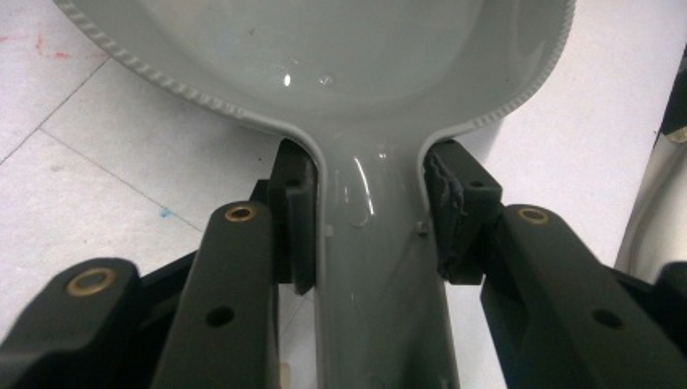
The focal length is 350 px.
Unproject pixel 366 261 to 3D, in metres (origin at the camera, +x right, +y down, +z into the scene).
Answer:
(0.006, 0.016, 0.087)

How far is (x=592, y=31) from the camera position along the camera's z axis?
0.558 ft

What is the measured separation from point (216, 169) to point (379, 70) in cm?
6.6

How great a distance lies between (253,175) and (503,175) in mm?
96

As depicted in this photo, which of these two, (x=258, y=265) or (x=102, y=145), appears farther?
(x=102, y=145)

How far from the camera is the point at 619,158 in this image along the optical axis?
0.159 m

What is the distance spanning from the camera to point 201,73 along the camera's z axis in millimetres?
100

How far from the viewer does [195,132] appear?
0.113m

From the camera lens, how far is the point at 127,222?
103mm

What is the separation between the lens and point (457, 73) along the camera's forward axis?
129 millimetres

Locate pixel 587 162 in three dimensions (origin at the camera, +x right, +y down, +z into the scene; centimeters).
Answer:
(10.7, -1.4, 15.3)

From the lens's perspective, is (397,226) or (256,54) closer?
(397,226)

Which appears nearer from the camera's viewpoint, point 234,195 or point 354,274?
point 354,274

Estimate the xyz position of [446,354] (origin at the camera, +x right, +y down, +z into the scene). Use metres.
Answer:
(0.022, 0.035, 0.076)

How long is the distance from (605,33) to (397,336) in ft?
0.612

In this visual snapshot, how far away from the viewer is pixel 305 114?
109 mm

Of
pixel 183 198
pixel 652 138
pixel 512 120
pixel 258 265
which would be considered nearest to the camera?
pixel 258 265

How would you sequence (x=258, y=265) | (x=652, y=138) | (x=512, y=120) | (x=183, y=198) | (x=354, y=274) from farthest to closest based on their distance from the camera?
1. (x=652, y=138)
2. (x=512, y=120)
3. (x=183, y=198)
4. (x=354, y=274)
5. (x=258, y=265)

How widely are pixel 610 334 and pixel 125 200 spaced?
0.118 m

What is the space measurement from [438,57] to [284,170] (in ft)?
0.273

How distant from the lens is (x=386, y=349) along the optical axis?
78 mm

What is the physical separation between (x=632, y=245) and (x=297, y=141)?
274mm

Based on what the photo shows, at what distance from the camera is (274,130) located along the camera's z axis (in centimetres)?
9.1
